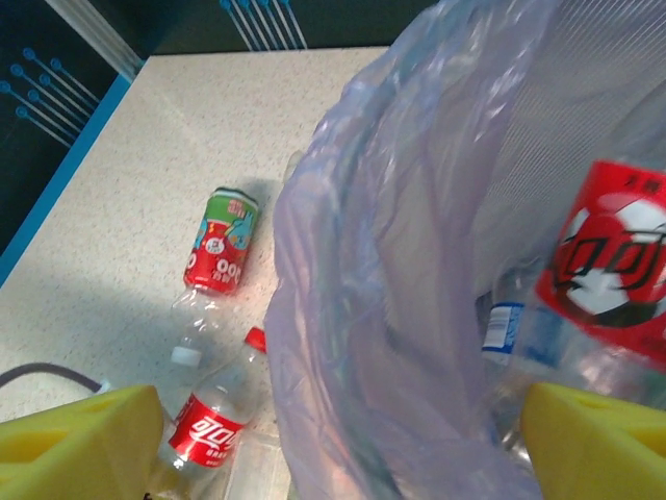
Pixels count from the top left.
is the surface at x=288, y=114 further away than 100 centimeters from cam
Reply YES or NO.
NO.

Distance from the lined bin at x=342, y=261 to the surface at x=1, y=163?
80.7 centimeters.

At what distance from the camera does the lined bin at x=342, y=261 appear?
13.6 centimeters.

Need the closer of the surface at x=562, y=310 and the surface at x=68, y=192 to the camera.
The surface at x=562, y=310.

